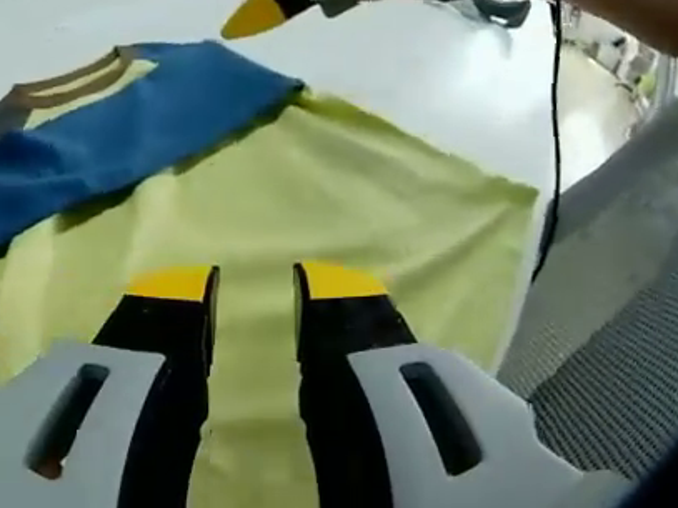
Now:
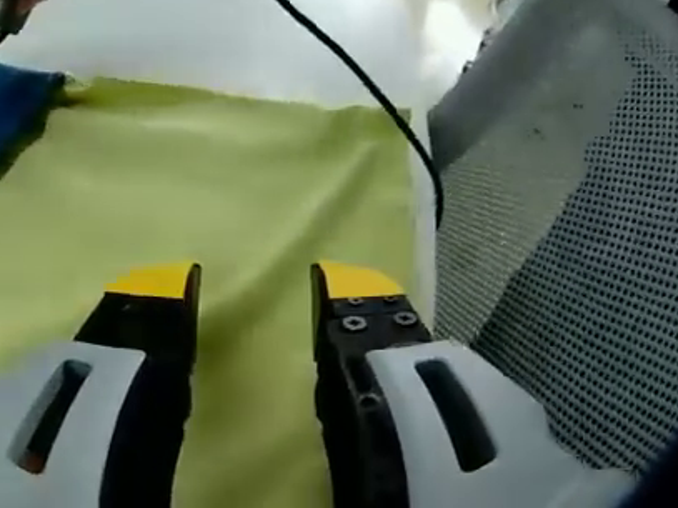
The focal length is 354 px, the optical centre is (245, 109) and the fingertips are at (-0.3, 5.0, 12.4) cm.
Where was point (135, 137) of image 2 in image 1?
[344, 147]
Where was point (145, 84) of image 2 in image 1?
[358, 109]
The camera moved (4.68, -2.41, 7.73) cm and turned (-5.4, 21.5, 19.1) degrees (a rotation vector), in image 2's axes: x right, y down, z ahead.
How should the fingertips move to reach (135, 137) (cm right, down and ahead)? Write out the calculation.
Match in image 1: (344, 147)
Lens distortion: too large to triangulate
Estimated depth ~ 20.8 cm
Right of the camera ~ -6.7 cm
Down from the camera ~ 1.7 cm
From the fingertips = (right, down, depth) - fingertips = (-6.7, 1.7, 20.8) - (-0.3, 5.0, 12.4) = (-6.4, -3.3, 8.4) cm
Would the fingertips close on that exact spot? no
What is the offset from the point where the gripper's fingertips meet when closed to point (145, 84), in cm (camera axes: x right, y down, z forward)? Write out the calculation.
Match in image 1: (358, 109)
Lens distortion: too large to triangulate
Estimated depth ~ 23.9 cm
Right of the camera ~ -6.9 cm
Down from the camera ~ -1.8 cm
From the fingertips = (right, down, depth) - fingertips = (-6.9, -1.8, 23.9) - (-0.3, 5.0, 12.4) = (-6.6, -6.8, 11.5) cm
Would the fingertips close on that exact spot? no
